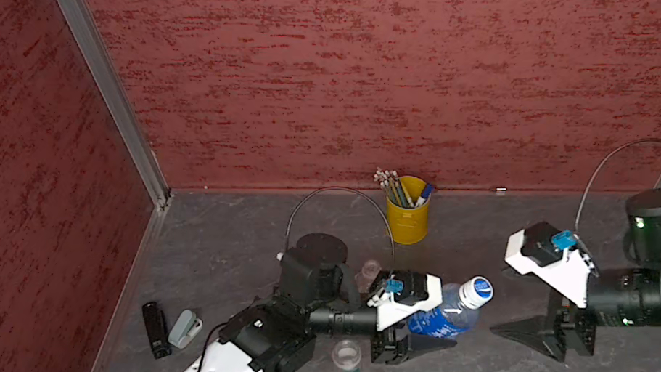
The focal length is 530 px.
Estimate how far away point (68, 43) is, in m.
0.93
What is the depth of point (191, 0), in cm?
91.3
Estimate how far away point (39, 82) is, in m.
0.85
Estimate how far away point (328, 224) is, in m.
1.18
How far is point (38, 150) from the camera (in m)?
0.84
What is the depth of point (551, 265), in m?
0.48
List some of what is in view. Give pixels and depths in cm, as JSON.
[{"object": "black stapler", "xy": [156, 325], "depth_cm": 97.1}, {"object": "grey small stapler", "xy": [188, 327], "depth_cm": 97.0}, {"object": "pencils bundle in cup", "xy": [392, 184], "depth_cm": 101.6}]
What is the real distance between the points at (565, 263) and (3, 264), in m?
0.78
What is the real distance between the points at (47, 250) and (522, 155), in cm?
95.0
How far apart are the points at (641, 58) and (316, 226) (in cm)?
73.4
